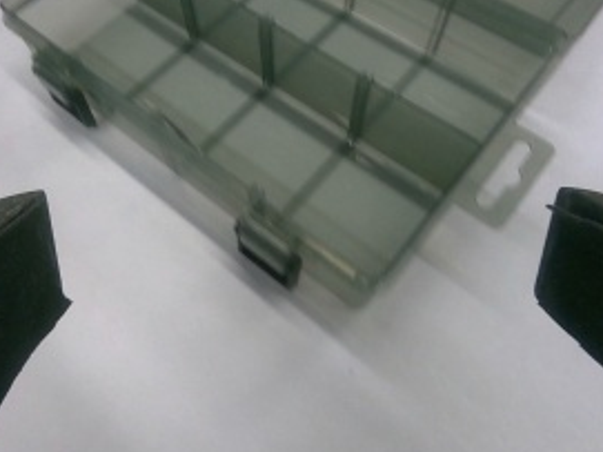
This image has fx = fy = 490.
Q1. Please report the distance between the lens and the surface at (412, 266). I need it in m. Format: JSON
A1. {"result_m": 0.194}

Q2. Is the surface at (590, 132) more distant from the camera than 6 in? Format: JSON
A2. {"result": true}

